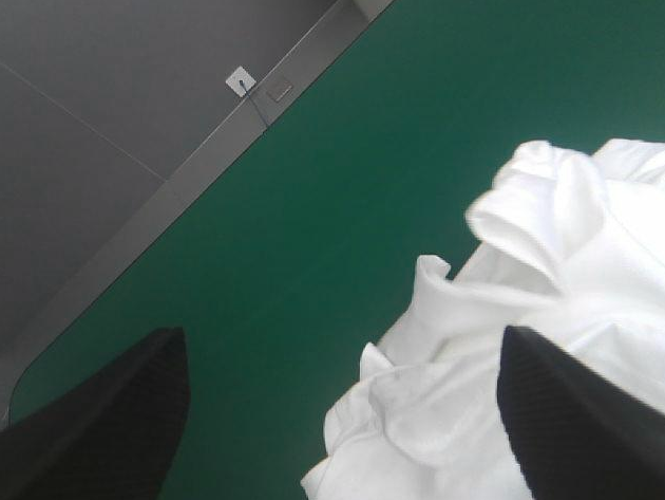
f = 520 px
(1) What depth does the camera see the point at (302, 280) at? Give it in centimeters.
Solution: 37.2 centimeters, roughly.
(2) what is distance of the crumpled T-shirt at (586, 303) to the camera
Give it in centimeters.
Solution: The depth is 25.2 centimeters.
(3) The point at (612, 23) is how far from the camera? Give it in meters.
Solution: Roughly 0.331 meters.
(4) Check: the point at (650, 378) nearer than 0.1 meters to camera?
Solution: No.
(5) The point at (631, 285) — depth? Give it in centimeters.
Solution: Roughly 24.7 centimeters from the viewpoint.
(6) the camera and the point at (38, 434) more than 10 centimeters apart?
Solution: No.
